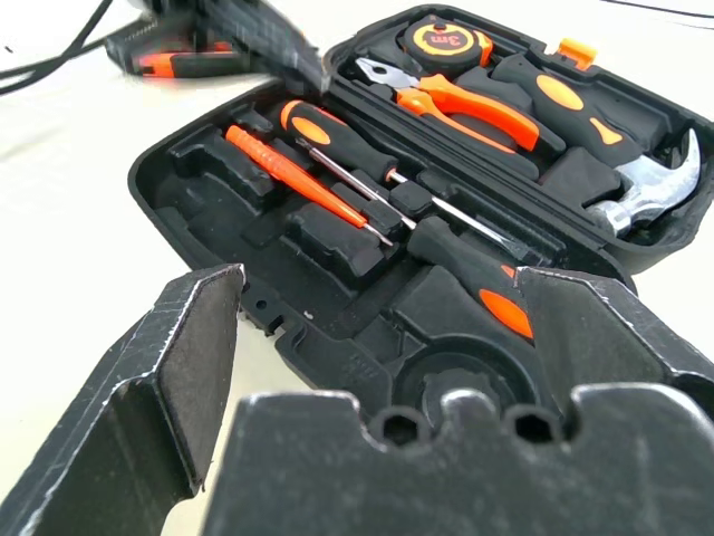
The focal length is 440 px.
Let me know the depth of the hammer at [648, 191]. 24.2 centimetres
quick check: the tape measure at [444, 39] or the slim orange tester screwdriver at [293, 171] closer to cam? the slim orange tester screwdriver
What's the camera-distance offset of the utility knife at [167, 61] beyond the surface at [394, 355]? 11.7 centimetres
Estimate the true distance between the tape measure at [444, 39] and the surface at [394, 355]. 24.8 centimetres
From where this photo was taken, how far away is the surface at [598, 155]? 25.9 centimetres
